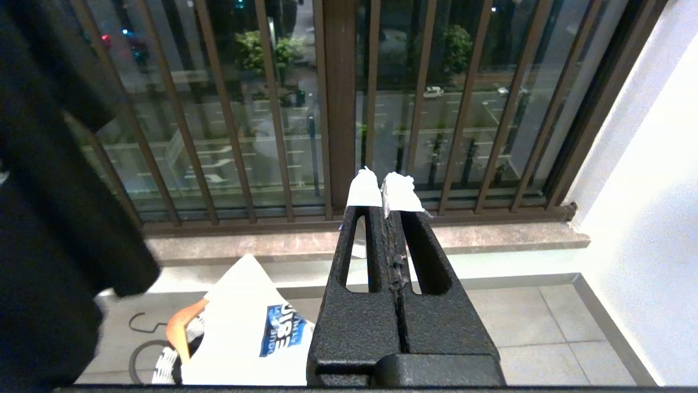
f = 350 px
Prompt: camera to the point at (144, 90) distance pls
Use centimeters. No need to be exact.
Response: Its depth is about 88 centimeters.

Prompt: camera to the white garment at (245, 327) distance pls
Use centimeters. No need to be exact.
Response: Its depth is about 88 centimeters.

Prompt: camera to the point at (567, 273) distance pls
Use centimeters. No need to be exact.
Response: Its depth is about 131 centimeters.

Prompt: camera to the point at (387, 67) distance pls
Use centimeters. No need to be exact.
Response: Its depth is about 87 centimeters.

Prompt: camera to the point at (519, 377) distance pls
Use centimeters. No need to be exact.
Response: Its depth is about 110 centimeters.

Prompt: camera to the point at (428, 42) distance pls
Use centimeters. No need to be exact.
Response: Its depth is about 82 centimeters.

